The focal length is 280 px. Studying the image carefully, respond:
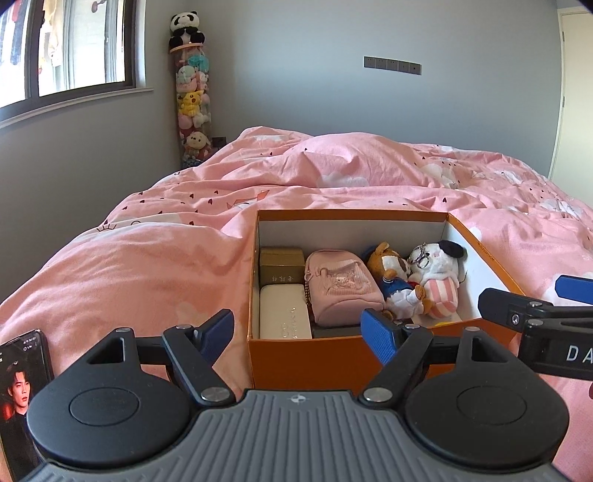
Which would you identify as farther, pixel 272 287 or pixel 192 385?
pixel 272 287

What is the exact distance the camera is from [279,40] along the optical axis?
5.362ft

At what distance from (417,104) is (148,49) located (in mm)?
1981

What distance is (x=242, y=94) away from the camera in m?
1.889

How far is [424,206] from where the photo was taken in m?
0.587

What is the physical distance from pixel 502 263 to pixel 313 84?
191.5cm

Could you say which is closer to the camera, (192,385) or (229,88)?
(192,385)

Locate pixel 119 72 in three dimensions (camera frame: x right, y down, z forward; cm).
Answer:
(-118.2, -116.5, 127.0)

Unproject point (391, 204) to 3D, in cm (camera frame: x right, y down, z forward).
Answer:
(19.1, -8.9, 53.6)

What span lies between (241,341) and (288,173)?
0.519 meters

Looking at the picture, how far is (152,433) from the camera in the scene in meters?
0.042

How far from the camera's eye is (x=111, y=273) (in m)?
0.224

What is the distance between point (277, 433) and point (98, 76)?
198.2cm

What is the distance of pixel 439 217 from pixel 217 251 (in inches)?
13.47

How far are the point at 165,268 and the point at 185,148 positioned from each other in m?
1.946

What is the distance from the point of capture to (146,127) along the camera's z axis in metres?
1.522

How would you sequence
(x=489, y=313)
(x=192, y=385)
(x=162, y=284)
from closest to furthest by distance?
1. (x=192, y=385)
2. (x=489, y=313)
3. (x=162, y=284)

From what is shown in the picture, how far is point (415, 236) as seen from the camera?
1.319 ft

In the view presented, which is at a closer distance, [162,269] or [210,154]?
[162,269]

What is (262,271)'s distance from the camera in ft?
1.176

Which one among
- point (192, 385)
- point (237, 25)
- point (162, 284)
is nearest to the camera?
point (192, 385)

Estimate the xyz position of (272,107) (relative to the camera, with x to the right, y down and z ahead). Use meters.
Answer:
(-0.192, -1.077, 1.927)

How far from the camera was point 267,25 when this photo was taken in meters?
1.570
